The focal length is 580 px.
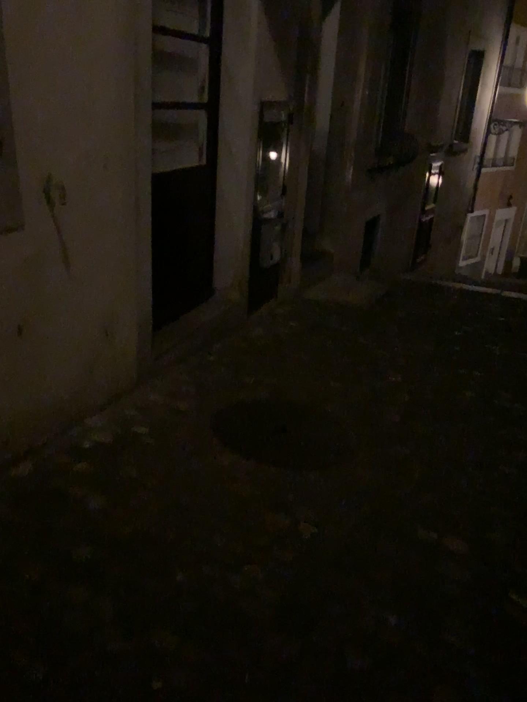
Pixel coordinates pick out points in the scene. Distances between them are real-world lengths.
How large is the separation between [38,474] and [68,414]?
39cm

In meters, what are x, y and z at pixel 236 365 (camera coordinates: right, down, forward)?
(-0.16, 0.13, 3.52)

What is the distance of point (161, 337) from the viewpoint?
347cm

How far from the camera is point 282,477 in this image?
2391mm

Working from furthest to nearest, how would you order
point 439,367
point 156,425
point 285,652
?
point 439,367
point 156,425
point 285,652

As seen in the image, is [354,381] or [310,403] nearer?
[310,403]

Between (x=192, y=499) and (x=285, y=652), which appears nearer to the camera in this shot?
(x=285, y=652)

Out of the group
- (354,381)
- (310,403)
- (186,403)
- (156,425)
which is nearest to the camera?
(156,425)

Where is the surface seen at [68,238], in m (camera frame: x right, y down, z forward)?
(-0.76, -0.41, 2.28)

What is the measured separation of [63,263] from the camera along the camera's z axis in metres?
2.27

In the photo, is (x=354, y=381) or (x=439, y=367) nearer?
(x=354, y=381)

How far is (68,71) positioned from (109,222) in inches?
24.7

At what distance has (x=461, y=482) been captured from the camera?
2500 millimetres

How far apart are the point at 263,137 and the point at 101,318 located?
2.17m

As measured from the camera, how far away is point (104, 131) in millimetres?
2361

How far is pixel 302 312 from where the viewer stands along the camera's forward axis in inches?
190

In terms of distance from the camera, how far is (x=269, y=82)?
393cm

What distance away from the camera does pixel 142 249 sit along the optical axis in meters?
2.84

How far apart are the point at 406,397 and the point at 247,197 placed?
1656 millimetres

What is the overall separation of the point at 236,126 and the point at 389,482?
2.44 meters

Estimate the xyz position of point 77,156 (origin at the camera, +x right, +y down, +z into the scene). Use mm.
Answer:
(-713, -720, 2230)

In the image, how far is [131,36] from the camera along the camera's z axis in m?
2.41

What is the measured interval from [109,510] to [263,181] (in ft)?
9.64
